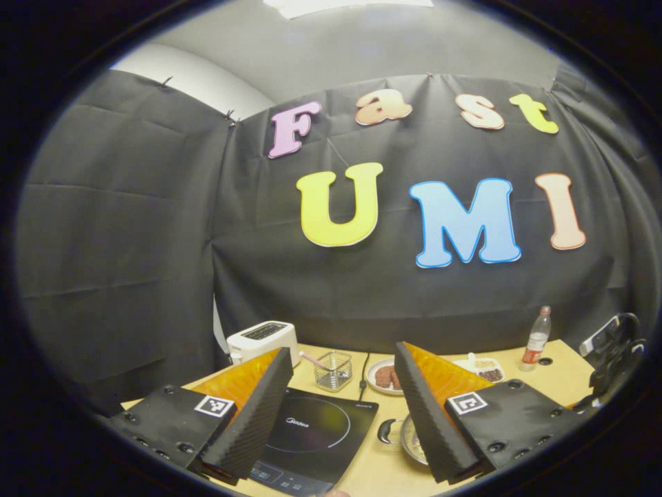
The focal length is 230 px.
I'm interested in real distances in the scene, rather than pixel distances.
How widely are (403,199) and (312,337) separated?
0.730 m

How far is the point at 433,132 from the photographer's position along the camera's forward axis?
0.727 metres

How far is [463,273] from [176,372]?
1308 millimetres

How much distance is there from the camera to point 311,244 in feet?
2.914

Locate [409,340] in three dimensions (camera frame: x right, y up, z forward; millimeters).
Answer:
(289, -385, 710)

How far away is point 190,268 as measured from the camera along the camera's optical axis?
0.921m

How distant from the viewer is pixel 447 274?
0.677 metres

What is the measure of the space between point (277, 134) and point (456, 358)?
4.765 ft

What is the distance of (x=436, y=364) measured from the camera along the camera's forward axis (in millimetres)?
104

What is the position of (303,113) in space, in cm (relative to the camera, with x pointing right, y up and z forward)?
(-15.9, 85.8, 101.7)

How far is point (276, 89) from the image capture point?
2.036 meters

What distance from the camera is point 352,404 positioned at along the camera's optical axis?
383mm

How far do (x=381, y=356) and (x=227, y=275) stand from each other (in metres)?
0.856

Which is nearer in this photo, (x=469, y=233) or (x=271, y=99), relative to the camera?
(x=469, y=233)

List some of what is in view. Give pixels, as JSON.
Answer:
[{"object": "Midea-marked induction cooktop", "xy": [316, 431]}]

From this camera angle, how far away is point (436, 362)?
0.352 feet

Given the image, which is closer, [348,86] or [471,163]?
[471,163]

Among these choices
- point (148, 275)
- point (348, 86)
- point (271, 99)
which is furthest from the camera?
point (271, 99)
